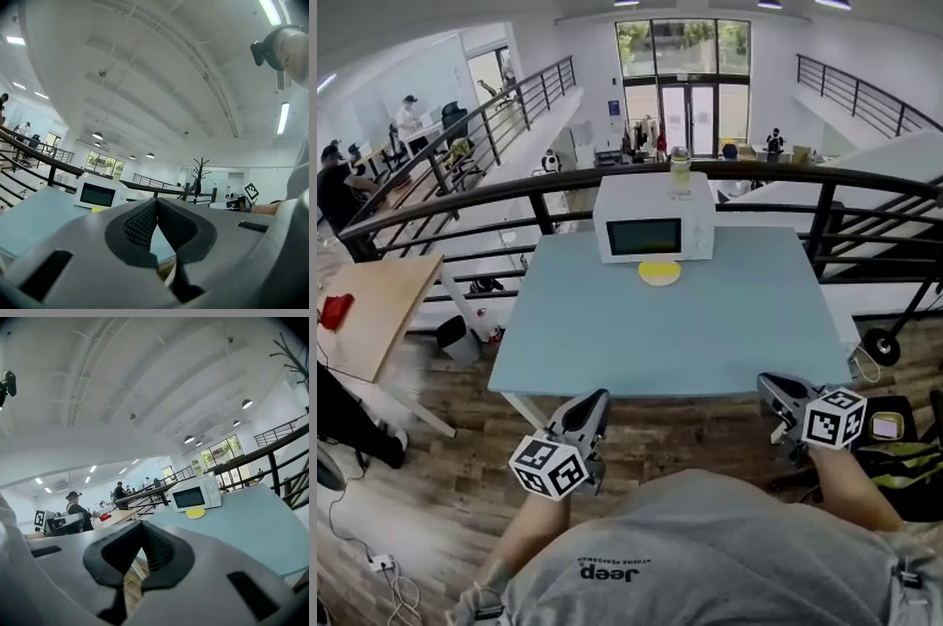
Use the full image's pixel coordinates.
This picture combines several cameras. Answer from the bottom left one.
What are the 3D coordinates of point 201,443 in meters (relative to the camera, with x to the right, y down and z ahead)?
(3.259, -1.921, 5.879)

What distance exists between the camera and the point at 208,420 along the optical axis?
4894 mm

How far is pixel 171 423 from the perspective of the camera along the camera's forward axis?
441.9 cm

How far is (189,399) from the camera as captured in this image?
321.4cm

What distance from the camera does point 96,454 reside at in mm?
2303

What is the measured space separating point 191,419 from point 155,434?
7.531ft

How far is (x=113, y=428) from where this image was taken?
9.413ft

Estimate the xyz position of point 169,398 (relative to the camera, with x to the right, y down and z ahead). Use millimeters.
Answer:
(613, -2699, 2860)

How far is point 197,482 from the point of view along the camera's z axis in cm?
70.2

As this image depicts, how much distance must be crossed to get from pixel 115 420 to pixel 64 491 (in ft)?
18.42

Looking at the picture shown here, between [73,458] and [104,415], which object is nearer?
[73,458]

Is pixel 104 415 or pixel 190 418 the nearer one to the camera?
pixel 104 415

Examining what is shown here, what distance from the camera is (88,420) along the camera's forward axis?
2.13m

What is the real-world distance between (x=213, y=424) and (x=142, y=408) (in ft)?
16.60

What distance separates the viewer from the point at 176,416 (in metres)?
3.89

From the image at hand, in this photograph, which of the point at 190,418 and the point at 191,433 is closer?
the point at 190,418

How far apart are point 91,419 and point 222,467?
10.880 ft
